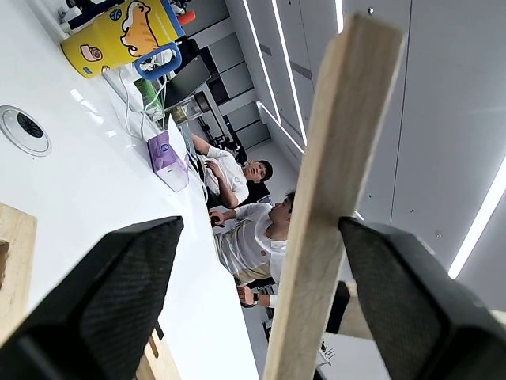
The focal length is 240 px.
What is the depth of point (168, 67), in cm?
52.1
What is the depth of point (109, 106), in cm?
50.9
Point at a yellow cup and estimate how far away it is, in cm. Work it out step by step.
Position in the image: (137, 29)
Edge pixels: (76, 70), (178, 22)
Span in pixels = √((178 - 76)² + (70 - 22)²) = 113 px
Physical span ≈ 20.6 cm
Distance from the camera = focal length · physical span / span in pixels = 240 · 20.6 / 113 = 43.8 cm
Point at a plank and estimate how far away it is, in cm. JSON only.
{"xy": [359, 69], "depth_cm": 9.1}
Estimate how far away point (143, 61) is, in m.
0.496
